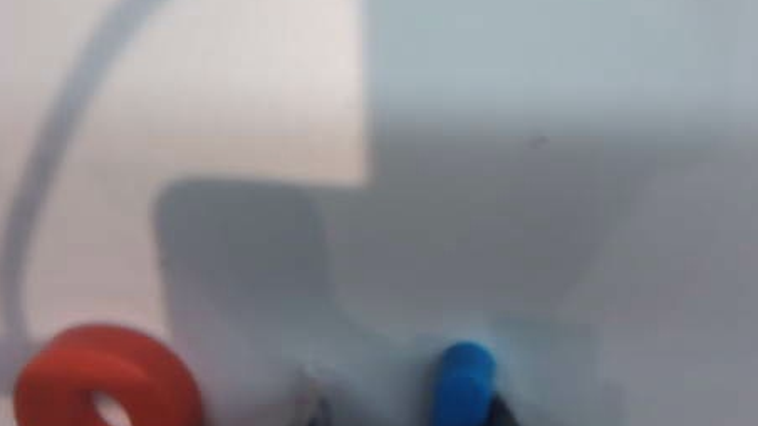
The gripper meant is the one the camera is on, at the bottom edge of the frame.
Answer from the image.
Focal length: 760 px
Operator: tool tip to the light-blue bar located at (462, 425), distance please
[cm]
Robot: 0.7 centimeters away.
